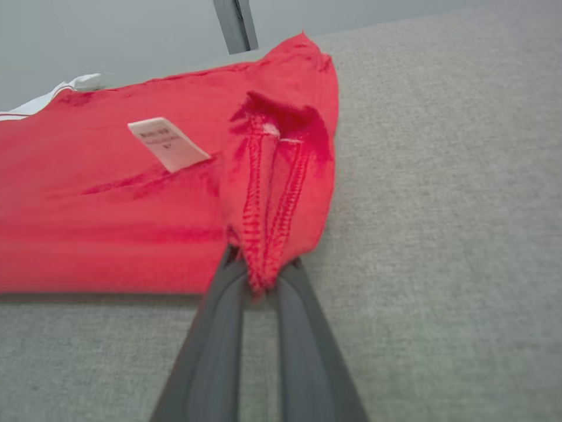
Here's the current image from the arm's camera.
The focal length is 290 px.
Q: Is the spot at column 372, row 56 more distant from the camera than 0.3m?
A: No
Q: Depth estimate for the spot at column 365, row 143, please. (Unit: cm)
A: The depth is 16.6cm.
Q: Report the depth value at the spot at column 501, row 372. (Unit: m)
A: The spot at column 501, row 372 sits about 0.095m away.
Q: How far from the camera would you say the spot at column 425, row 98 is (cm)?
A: 18.4cm or so.
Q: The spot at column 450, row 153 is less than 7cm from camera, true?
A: No
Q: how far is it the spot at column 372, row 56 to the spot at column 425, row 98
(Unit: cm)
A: I'd say 7.5cm.
